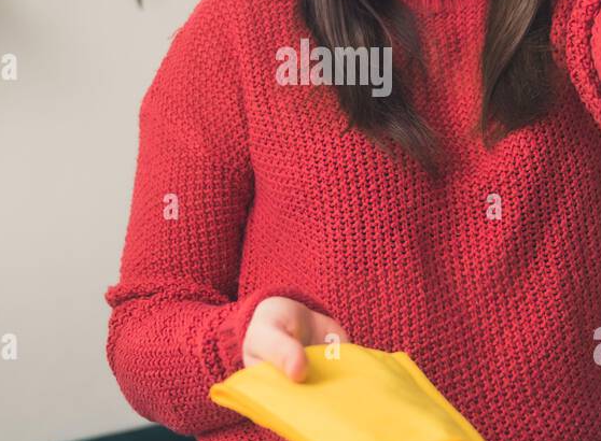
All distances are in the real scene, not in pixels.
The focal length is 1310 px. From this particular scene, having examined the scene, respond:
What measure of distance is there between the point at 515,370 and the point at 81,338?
39.3 inches

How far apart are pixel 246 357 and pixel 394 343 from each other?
0.13 meters

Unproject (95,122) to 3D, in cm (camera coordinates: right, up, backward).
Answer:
(-27, 13, -175)

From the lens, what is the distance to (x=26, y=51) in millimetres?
1673

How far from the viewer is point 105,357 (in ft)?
6.05

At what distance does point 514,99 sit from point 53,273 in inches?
38.6

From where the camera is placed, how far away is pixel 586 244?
0.94 meters

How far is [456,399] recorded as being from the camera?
933 mm

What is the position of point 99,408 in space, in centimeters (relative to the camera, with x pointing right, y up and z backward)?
(-28, -26, -185)

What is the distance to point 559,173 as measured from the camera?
3.04ft

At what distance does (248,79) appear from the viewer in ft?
3.23

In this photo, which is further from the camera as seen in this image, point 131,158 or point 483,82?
point 131,158

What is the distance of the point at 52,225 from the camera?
1.75m

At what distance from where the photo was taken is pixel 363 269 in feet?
3.09

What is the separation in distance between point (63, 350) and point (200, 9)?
878 mm

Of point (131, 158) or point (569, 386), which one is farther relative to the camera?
point (131, 158)

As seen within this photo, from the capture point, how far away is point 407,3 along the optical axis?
0.99 meters

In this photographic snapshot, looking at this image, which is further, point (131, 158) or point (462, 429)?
point (131, 158)

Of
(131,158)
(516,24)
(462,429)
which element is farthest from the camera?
(131,158)

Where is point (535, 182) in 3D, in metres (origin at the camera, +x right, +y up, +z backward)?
(0.17, 0.03, -0.92)

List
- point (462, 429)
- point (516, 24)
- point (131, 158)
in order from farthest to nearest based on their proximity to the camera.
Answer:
point (131, 158)
point (516, 24)
point (462, 429)

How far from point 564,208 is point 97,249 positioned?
3.22ft

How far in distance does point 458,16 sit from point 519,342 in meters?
0.25
